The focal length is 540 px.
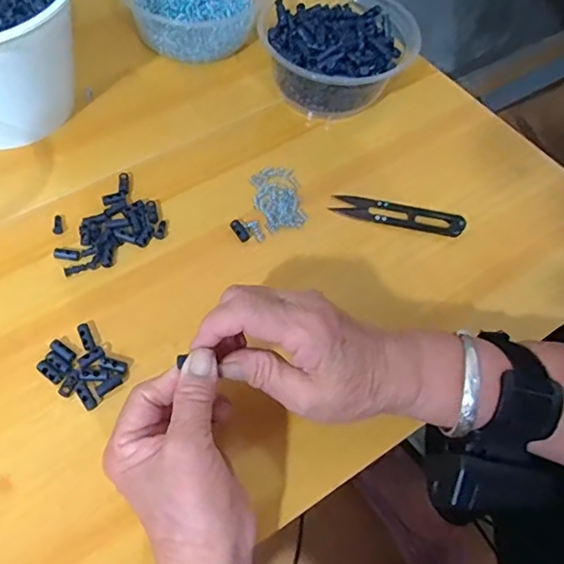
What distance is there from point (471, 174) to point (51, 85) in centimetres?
35.0

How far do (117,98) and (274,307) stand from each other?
0.961 ft

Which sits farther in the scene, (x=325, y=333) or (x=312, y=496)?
(x=312, y=496)

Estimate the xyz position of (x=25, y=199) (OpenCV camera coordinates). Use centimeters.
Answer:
(-20.4, -6.6, 40.1)

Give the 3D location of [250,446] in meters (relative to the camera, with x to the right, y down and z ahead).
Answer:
(-0.022, 0.102, 0.329)

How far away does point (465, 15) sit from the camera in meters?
0.977

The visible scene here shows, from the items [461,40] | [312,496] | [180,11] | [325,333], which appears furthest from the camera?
[461,40]

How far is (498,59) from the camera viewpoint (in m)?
1.066

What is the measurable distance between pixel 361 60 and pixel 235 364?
293 mm

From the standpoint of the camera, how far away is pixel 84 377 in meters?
0.329

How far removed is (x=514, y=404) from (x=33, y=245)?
32.8 cm

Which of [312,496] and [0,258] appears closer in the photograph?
[312,496]

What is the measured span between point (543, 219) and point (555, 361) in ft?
0.548

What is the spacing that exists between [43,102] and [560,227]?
0.419 meters

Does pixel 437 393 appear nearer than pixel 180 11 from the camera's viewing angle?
Yes

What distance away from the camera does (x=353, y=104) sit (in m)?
0.461

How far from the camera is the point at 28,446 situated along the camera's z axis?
12.05 inches

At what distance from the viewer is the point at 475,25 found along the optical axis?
1008 millimetres

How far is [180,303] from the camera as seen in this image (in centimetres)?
37.5

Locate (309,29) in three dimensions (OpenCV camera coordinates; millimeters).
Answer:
(19, -210, 458)

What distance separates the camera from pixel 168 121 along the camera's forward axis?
17.81 inches

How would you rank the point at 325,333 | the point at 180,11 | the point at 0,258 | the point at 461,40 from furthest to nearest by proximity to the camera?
the point at 461,40 → the point at 180,11 → the point at 0,258 → the point at 325,333

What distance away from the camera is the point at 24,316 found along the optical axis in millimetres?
344
